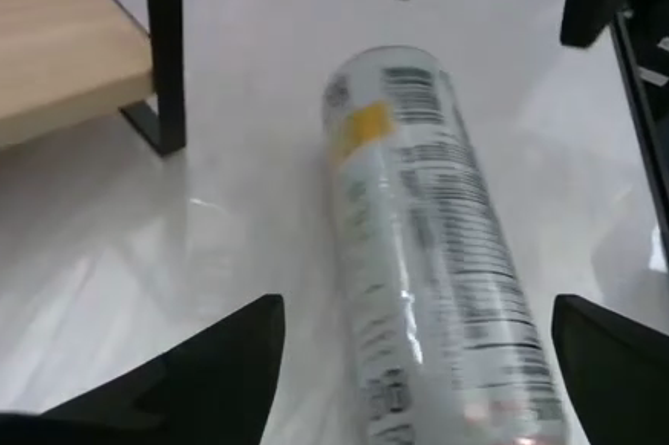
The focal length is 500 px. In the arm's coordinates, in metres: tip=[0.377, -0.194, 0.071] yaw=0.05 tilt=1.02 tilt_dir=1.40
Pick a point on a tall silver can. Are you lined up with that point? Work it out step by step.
Tall silver can: at (435, 279)
Going straight down, the gripper lands at: (328, 409)
Gap right in the picture ≈ 0.015 m
Gap up in the picture ≈ 0.022 m
Picture right, in the arm's axes = (cos(yaw), sin(yaw)) = (cos(0.05), sin(0.05)) = (0.999, 0.050)
Picture up, in the arm's axes = (-sin(yaw), cos(yaw)) = (-0.050, 0.999)
Move = gap right × picture right + gap up × picture up = 0.015 × (0.999, 0.050) + 0.022 × (-0.050, 0.999) = (0.014, 0.023) m
Target = tip + move = (0.377, -0.194) + (0.014, 0.023) = (0.391, -0.171) m
Length of the move = √(0.014² + 0.023²) = 0.027 m
Lined up (within 0.02 m)? 0.027 ≥ 0.02, so no
